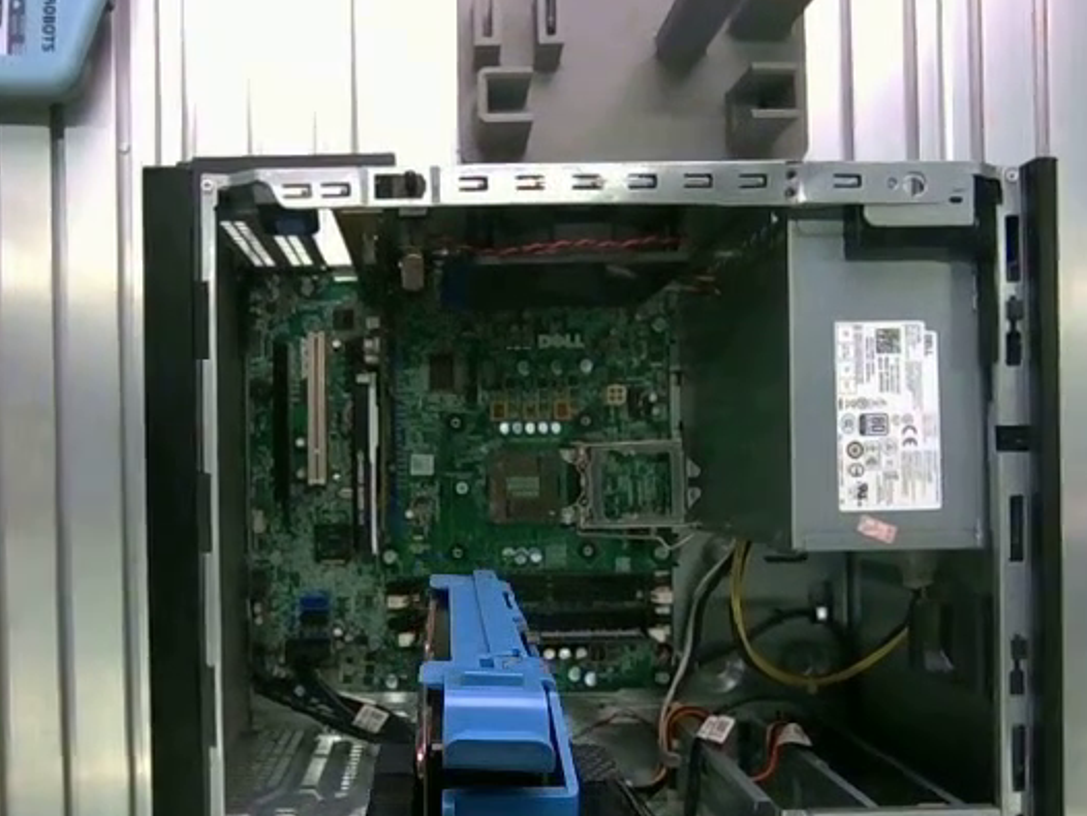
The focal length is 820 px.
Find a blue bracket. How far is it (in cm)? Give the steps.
Pixel: (507, 763)
Edge pixels: (441, 769), (570, 759)
Span in pixels = √((570 − 441)² + (769 − 759)²) = 129 px
Real span ≈ 2.1 cm
Depth = focal length × real span / span in pixels = 820 × 2.1 / 129 = 13.3 cm
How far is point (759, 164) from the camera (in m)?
0.319
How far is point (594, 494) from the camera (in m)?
0.469
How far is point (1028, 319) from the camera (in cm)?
32.4
